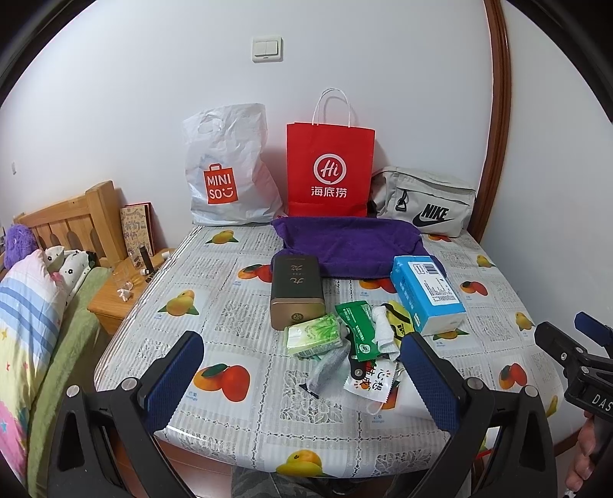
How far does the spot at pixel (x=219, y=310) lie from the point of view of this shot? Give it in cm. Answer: 38.8 centimeters.
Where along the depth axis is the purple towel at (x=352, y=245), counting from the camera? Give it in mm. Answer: 567 millimeters.
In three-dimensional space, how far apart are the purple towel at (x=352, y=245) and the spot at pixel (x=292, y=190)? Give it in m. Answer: 0.227 meters.
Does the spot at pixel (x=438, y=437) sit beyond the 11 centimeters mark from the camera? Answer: Yep.
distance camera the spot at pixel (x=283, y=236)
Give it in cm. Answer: 52.4 centimeters.
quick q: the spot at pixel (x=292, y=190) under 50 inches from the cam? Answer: Yep.
